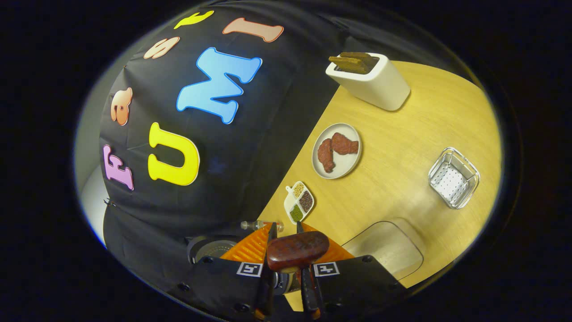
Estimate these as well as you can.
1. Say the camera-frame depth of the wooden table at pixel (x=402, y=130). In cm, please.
26.2
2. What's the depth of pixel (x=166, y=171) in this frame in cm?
51.9
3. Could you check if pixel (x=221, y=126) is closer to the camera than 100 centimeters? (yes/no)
yes
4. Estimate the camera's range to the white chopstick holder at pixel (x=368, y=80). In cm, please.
20.8
